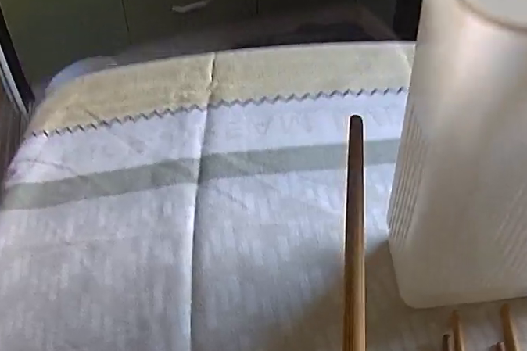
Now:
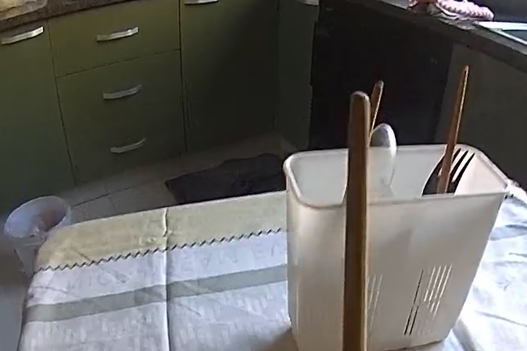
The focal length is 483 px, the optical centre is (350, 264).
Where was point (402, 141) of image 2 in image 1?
hidden
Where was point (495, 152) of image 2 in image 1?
out of view
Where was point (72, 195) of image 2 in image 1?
[125, 56]
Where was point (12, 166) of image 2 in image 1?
[60, 26]
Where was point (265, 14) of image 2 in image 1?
out of view
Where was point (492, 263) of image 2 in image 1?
out of view
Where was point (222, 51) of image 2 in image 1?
out of view
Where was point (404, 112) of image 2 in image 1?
out of view
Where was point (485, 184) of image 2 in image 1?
out of view
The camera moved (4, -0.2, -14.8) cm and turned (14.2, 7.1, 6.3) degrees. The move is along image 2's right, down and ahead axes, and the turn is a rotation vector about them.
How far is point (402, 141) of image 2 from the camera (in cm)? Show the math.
Same point in image 1: hidden, so can't triangulate
Depth ≈ 138.3 cm
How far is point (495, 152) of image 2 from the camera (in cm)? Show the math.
Same point in image 1: out of view, so can't triangulate
Depth ≈ 111.5 cm
